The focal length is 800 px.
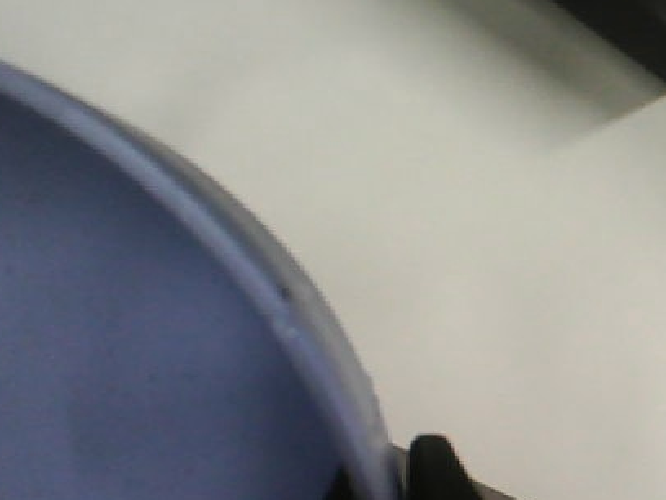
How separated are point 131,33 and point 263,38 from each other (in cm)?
5.3

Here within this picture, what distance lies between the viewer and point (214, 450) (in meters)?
0.150

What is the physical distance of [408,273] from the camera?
0.425 m

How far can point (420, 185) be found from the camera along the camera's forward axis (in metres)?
0.381

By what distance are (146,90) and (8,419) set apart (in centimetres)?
21.0

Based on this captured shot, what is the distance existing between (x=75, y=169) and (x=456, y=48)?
0.702ft

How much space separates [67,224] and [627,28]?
7.10 inches

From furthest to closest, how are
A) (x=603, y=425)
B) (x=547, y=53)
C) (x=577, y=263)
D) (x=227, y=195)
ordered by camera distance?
(x=603, y=425), (x=577, y=263), (x=547, y=53), (x=227, y=195)

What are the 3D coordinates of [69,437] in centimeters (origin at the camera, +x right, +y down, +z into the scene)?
(-5.4, 3.8, 16.8)

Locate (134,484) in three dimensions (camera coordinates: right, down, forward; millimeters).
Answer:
(-39, 46, 160)

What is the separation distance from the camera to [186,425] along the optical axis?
0.153 metres

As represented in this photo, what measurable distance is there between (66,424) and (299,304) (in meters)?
0.062

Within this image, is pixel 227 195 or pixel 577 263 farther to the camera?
pixel 577 263

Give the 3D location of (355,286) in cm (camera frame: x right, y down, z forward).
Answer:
(1.2, 2.0, 43.6)

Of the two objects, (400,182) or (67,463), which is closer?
(67,463)

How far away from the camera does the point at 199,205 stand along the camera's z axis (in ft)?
0.397

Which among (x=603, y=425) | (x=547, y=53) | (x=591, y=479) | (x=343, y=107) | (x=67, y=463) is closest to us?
(x=67, y=463)

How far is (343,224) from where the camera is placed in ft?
1.323

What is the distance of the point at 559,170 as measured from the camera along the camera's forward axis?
1.206ft

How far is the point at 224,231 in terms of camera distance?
0.397 feet

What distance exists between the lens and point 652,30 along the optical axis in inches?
9.60

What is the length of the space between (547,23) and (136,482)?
0.791 feet

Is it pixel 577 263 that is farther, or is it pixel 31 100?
pixel 577 263
